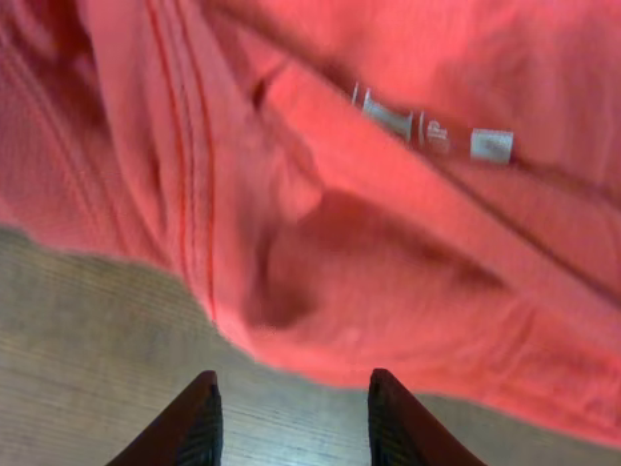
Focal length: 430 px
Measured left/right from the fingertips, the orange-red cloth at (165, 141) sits four centimetres to the left.
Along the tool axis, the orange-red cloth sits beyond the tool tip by six centimetres.
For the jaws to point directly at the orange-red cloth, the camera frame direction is up.
